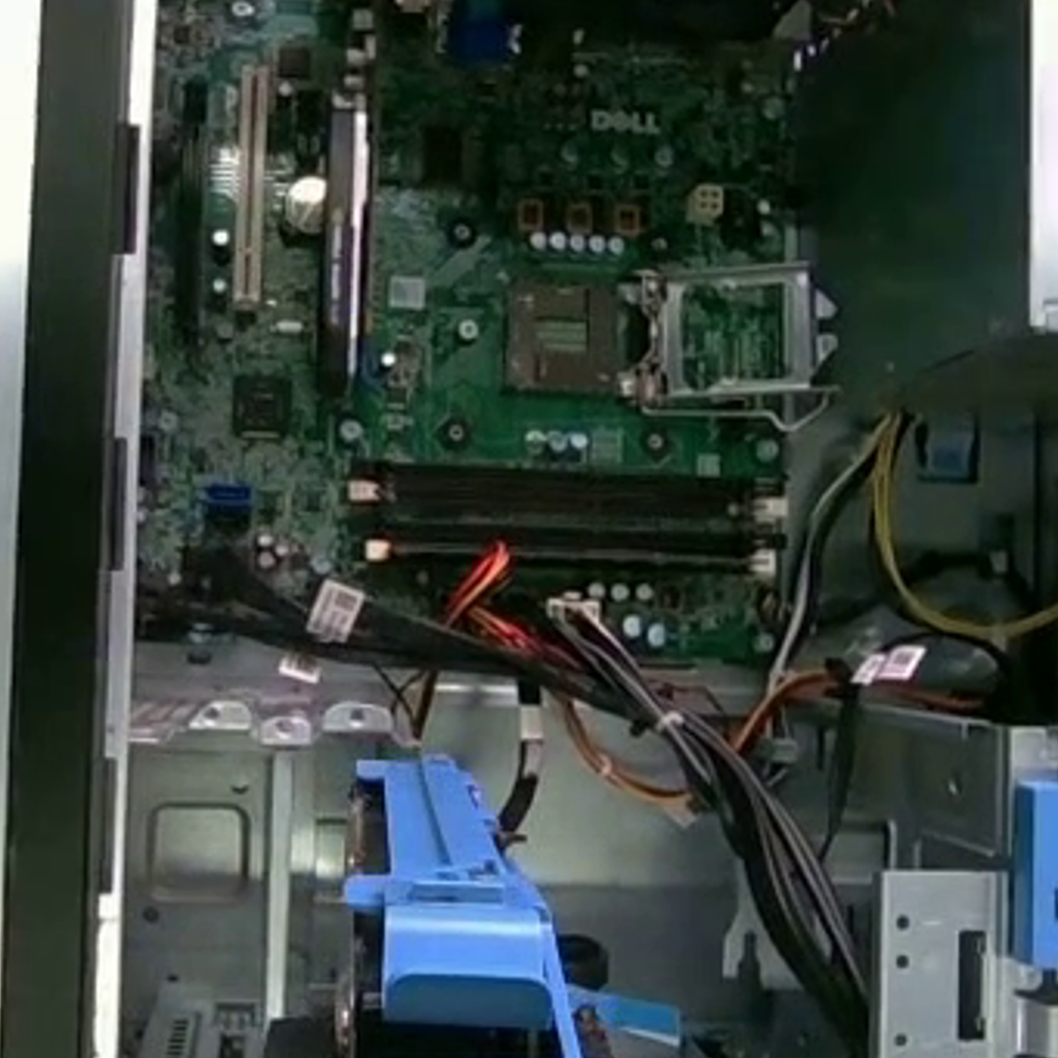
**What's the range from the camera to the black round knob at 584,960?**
~12.2 inches

